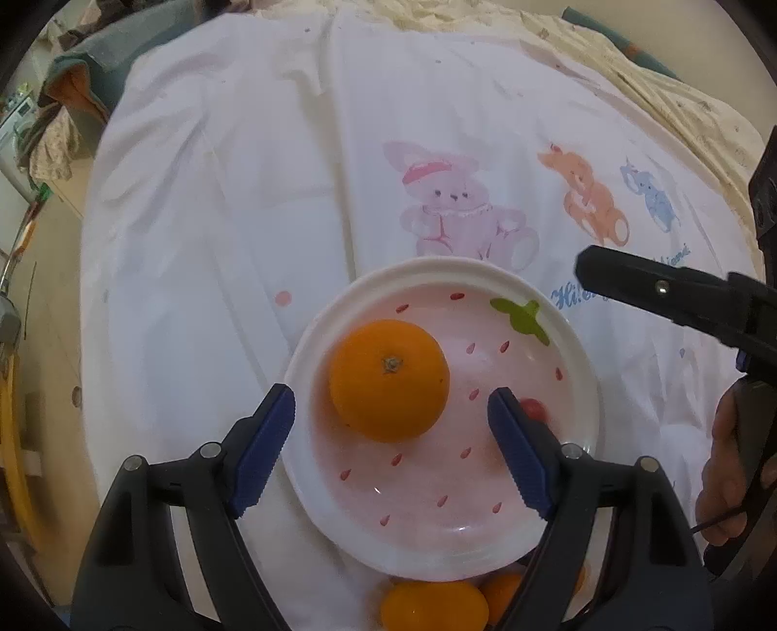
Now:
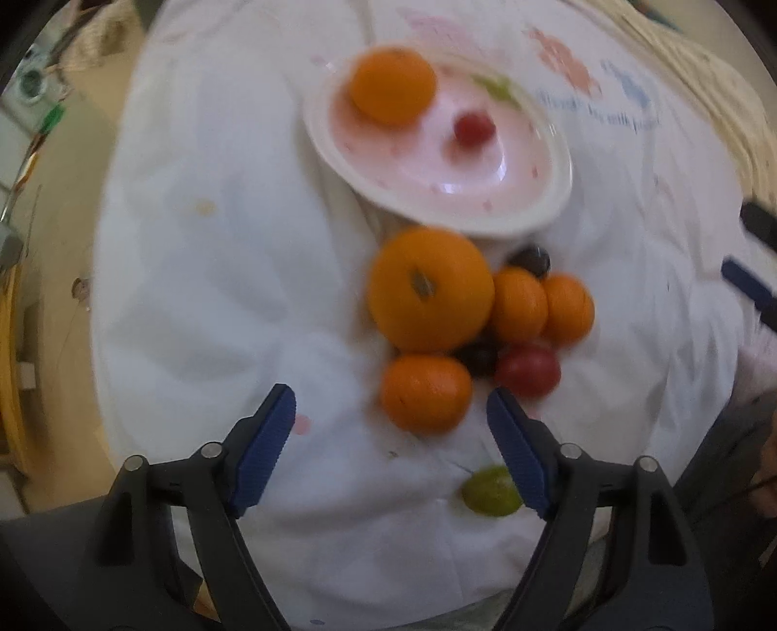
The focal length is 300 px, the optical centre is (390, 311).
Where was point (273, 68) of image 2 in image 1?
[230, 320]
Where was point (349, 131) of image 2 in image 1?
[344, 449]
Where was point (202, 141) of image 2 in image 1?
hidden
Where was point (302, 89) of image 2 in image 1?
[274, 374]
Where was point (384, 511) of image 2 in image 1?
out of view
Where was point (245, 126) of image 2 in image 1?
hidden
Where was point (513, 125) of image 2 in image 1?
[539, 374]
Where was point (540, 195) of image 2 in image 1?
hidden
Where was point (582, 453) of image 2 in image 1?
on the gripper
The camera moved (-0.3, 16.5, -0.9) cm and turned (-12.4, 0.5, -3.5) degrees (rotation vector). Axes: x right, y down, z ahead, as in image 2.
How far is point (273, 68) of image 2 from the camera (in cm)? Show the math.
Match in image 1: (230, 320)
Lens distortion: too large to triangulate
Estimated depth: about 17.2 cm
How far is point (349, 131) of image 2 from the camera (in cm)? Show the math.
Match in image 1: (344, 449)
Lens distortion: too large to triangulate
Estimated depth: about 17.7 cm
